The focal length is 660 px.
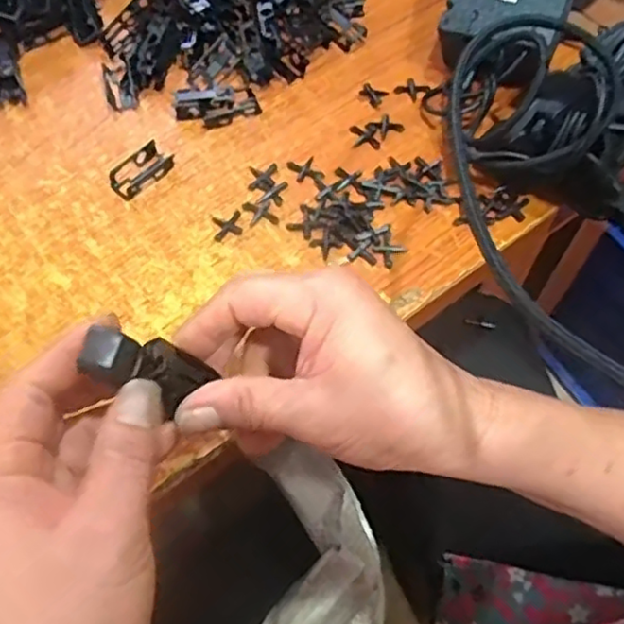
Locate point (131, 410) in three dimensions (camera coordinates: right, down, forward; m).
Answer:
(-0.068, 0.037, 0.251)

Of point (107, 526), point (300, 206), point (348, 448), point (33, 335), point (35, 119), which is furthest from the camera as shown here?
point (35, 119)

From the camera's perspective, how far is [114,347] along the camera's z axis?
261mm

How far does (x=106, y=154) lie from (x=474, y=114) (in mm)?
240

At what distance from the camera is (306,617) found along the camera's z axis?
0.391m

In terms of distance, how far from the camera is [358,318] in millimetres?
258

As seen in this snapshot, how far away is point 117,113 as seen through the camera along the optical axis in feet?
1.459

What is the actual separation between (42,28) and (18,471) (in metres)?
0.371

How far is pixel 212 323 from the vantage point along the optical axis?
277 mm

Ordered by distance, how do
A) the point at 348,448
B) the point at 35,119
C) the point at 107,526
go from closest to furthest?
the point at 107,526, the point at 348,448, the point at 35,119

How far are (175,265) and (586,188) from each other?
24.0 cm

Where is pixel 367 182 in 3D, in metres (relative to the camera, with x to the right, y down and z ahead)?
(0.034, -0.081, 0.411)

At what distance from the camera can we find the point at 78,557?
20.9 cm

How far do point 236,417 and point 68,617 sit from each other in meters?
0.096

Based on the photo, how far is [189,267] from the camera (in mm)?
385

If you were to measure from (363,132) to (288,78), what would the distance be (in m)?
0.072

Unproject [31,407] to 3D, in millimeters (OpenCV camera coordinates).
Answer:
(-103, 35, 244)

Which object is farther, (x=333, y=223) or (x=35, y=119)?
(x=35, y=119)

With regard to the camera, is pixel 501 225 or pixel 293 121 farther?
pixel 293 121

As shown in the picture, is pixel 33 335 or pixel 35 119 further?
pixel 35 119

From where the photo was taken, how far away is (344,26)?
47.2 cm

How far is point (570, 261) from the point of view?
832mm

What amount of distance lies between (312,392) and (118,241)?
0.194 meters
